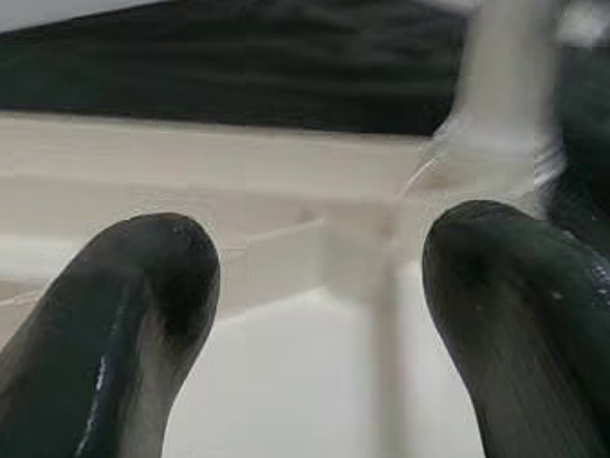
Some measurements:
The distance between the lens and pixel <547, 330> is 7.1 cm.
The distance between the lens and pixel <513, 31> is 30.7 cm.
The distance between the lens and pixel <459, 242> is 9.1 cm.
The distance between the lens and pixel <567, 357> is 6.8 cm.
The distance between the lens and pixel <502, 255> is 8.1 cm.
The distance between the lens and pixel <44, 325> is 6.7 cm.
